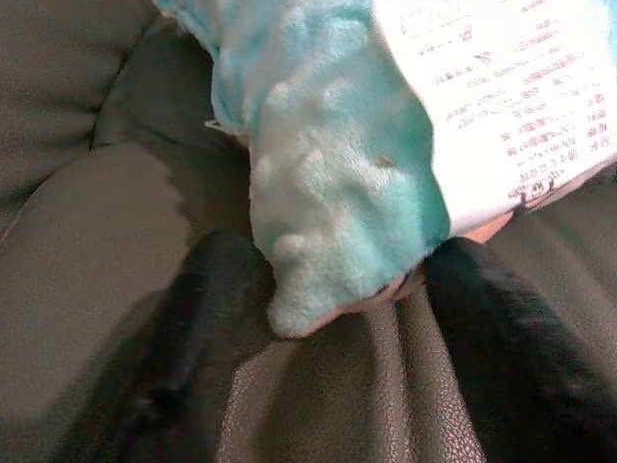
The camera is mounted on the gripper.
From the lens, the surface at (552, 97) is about 87 millimeters away.
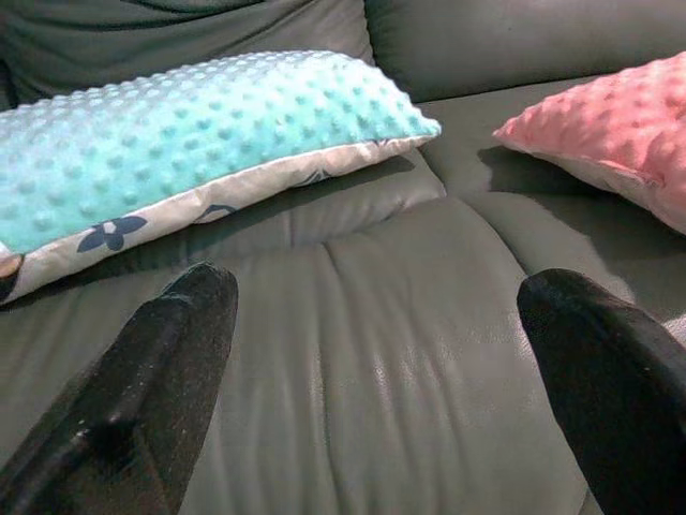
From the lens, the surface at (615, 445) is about 68 millimeters away.
